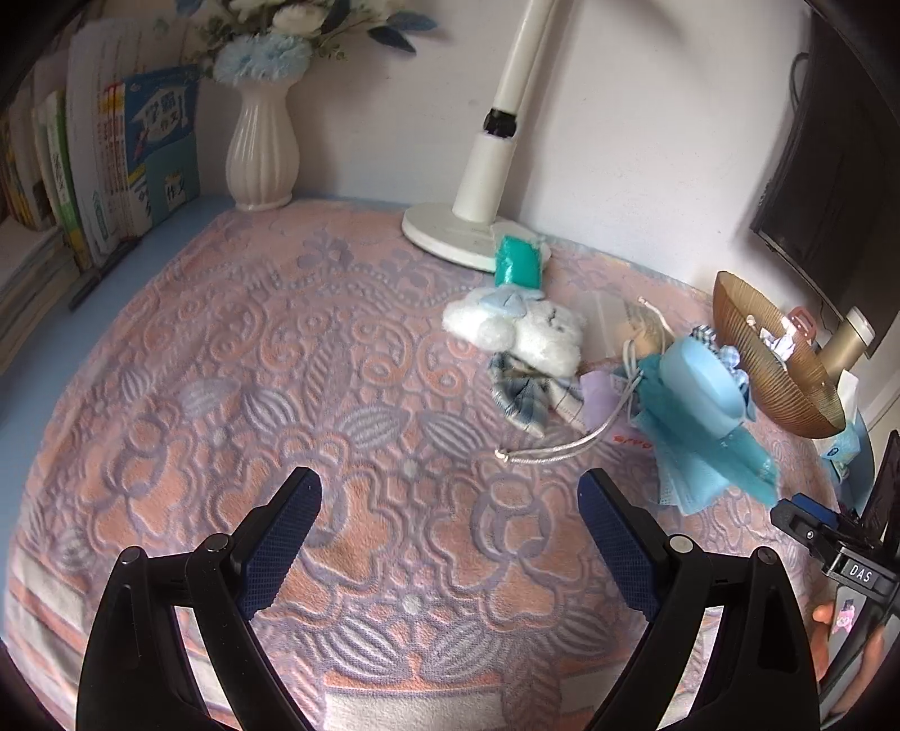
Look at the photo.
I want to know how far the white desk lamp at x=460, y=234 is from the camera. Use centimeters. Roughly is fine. 31 cm.
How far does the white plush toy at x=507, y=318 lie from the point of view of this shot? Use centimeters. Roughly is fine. 20 cm.
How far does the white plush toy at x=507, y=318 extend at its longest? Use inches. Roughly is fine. 3 in.
